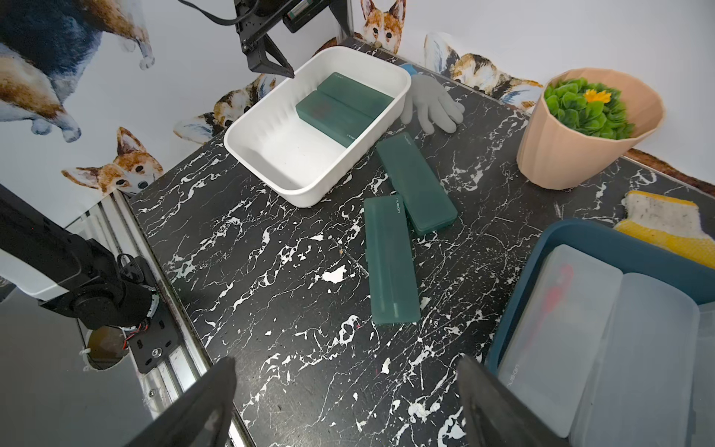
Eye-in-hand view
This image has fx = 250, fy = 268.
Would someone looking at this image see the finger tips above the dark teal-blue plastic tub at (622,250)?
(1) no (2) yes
1
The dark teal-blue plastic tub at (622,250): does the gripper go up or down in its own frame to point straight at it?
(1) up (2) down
2
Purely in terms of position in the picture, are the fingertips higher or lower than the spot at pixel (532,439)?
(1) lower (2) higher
2
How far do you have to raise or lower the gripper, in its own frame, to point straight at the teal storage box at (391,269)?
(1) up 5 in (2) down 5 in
2
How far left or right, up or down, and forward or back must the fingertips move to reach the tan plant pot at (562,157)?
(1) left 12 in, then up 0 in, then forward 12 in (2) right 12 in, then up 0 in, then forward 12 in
2
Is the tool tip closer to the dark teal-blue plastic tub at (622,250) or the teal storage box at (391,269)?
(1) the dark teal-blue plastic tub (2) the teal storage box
2
